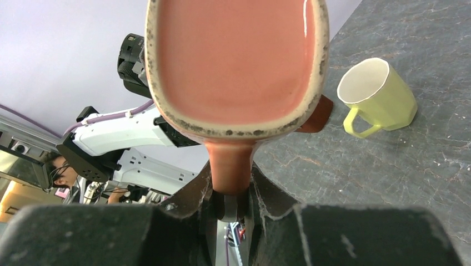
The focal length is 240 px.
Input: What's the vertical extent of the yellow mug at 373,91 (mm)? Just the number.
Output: 113
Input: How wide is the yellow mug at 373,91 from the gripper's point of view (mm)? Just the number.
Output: 95
